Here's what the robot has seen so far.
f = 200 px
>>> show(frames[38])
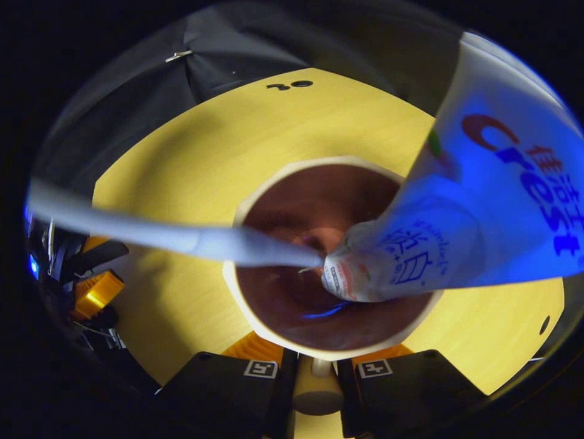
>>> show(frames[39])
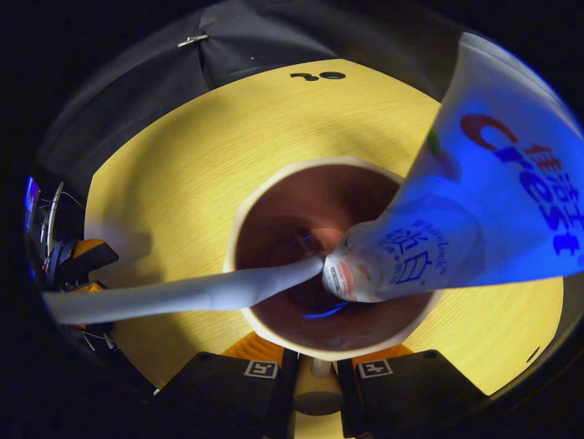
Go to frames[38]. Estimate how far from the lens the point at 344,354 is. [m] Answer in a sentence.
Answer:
The estimated depth of the point at 344,354 from the camera is 0.061 m.
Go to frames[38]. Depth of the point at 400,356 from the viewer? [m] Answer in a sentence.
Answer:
Relative to the camera, the point at 400,356 sits at a depth of 0.056 m.
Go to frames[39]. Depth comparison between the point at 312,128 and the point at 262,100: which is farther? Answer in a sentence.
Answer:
For the point at 312,128 versus the point at 262,100, the deeper object is the point at 262,100.
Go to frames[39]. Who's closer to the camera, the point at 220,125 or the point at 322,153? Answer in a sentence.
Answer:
Of the point at 220,125 and the point at 322,153, the lower depth value goes to the point at 322,153.
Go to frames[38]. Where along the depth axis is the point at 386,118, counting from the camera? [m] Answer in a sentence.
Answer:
The point at 386,118 sits 0.268 m from the camera.
